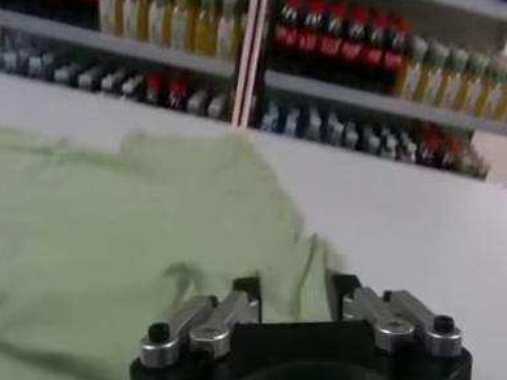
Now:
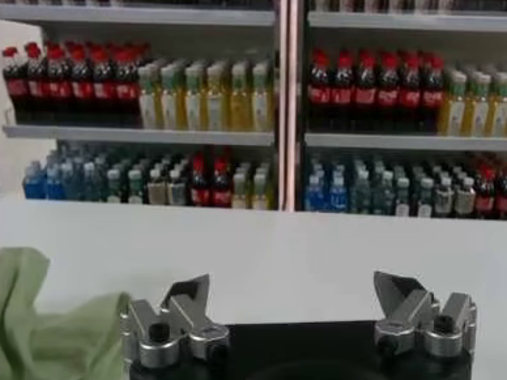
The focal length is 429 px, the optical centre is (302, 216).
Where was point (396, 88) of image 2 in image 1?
[361, 43]
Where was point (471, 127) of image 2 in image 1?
[422, 96]
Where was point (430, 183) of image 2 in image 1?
[377, 142]
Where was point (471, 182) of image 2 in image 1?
[414, 148]
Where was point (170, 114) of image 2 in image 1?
[131, 23]
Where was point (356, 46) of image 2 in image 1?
out of view
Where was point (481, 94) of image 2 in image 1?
[437, 66]
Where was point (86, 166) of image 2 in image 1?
[32, 61]
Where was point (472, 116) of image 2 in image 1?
[425, 86]
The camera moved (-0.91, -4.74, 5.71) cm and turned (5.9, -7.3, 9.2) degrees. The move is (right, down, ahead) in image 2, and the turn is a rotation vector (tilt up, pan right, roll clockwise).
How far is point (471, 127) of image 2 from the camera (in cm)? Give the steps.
Same point in image 1: (422, 96)
Lens distortion: small
With the camera's turn undone = (422, 96) rotated by (-5.9, 7.3, -9.2) degrees = (461, 116)
Disparity in y = 116 − 127 = -11 px
Pixels from centre = 116 − 216 = -100 px
Depth = (focal length × move down − pixels from centre × move ahead) / disparity = (429 × (-4.74) − (-100) × 5.71) / (-11) = (-2033.46 − (-571)) / (-11) = -1462.46 / (-11) = 133.0 cm
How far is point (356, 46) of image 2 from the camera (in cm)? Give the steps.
Same point in image 1: out of view, so can't triangulate
Estimated depth ≈ 150.5 cm
